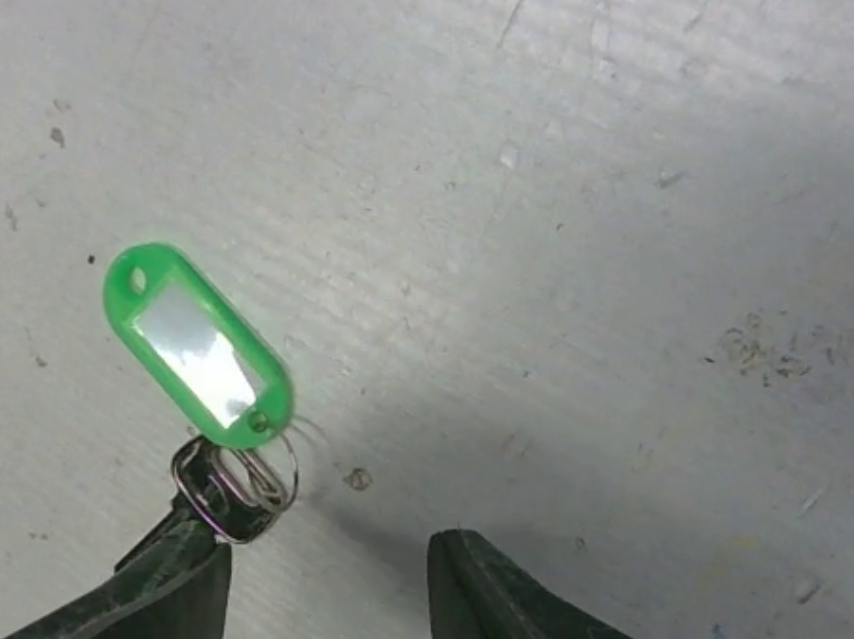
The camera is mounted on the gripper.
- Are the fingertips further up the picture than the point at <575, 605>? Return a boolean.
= True
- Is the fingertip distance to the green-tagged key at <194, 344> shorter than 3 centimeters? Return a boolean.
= False
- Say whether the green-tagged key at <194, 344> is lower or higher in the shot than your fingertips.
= Higher
